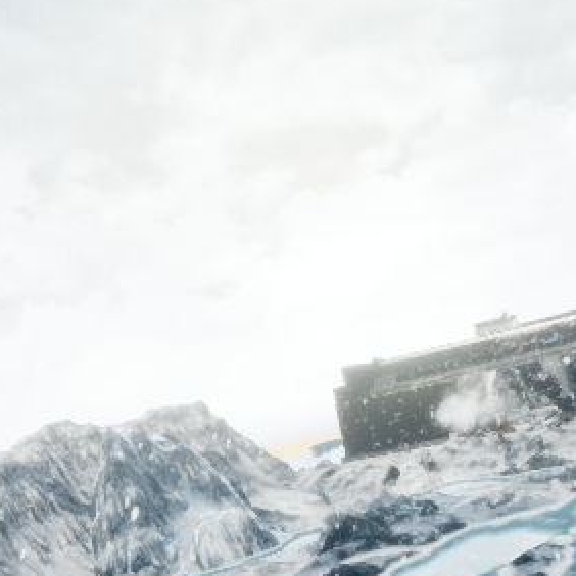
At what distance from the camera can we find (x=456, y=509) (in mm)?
23882

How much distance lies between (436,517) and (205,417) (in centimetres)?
1734

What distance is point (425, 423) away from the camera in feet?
122

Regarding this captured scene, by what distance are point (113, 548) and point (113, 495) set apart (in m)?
2.36

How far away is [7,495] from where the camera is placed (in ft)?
91.2

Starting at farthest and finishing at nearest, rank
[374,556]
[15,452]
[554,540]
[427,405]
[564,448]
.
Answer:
[427,405] → [15,452] → [564,448] → [374,556] → [554,540]

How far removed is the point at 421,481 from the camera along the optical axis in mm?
30243

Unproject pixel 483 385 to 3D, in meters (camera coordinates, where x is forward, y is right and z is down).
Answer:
(35.47, 10.13, 4.61)

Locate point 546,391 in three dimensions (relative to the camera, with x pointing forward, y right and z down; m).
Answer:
(42.23, 15.96, 5.86)

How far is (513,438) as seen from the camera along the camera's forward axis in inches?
1291

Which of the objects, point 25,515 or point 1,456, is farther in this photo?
point 1,456

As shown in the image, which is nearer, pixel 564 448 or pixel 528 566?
pixel 528 566

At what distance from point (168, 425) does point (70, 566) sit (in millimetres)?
10228

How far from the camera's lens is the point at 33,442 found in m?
32.3

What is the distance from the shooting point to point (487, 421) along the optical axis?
3548 centimetres

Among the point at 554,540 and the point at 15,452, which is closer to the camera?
the point at 554,540

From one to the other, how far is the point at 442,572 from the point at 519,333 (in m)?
21.3

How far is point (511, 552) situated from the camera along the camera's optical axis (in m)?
19.1

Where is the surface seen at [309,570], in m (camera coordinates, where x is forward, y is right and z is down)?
(20.60, 0.64, 7.63)

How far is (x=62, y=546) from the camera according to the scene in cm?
2729

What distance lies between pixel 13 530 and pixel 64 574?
2618 millimetres

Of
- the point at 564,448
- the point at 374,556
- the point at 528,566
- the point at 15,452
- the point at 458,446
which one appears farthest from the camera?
the point at 458,446

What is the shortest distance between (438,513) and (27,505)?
15.9 m
